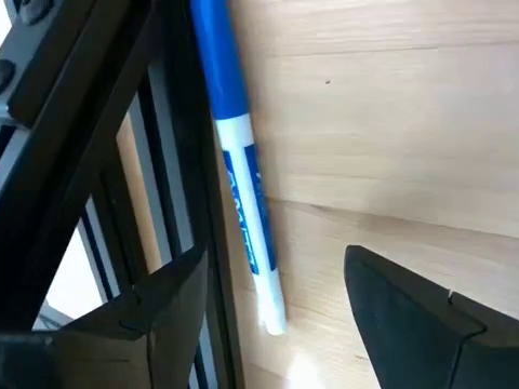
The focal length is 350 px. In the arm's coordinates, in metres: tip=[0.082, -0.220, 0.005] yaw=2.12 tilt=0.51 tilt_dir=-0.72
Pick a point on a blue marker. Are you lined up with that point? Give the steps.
Blue marker: at (236, 162)
Spot straight below the gripper: (288, 228)
Offset right in the picture ≈ -0.017 m
Offset up in the picture ≈ 0.024 m
Picture right, in the arm's axes = (cos(yaw), sin(yaw)) = (cos(2.12), sin(2.12)) = (-0.522, 0.853)
Picture up, in the arm's axes = (-sin(yaw), cos(yaw)) = (-0.853, -0.522)
Move = offset right * picture right + offset up * picture up = -0.017 * (-0.522, 0.853) + 0.024 * (-0.853, -0.522) = (-0.012, -0.027) m
Target = tip + move = (0.082, -0.220) + (-0.012, -0.027) = (0.070, -0.247) m
Length of the move = sqrt((-0.012)^2 + (-0.027)^2) = 0.030 m
Lined up (within 0.02 m)? 0.030 >= 0.02, so no
